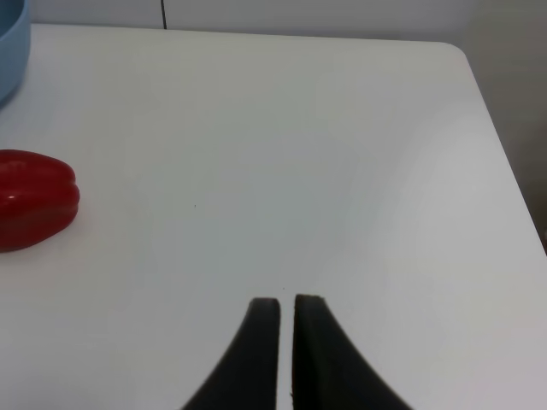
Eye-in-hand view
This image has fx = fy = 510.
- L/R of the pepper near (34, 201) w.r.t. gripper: left
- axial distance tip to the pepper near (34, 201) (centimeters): 26
